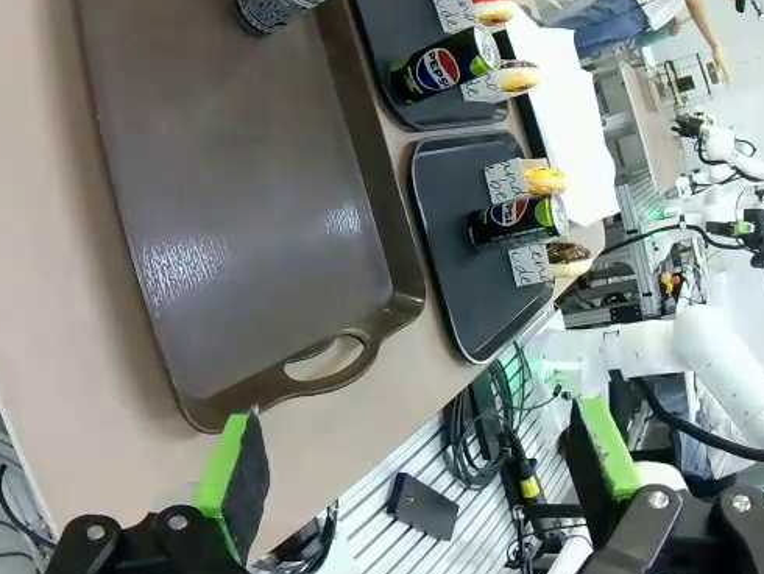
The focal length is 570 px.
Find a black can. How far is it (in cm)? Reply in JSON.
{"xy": [462, 55], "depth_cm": 55.0}
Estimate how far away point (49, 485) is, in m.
0.260
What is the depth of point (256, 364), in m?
0.392
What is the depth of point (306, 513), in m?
0.399
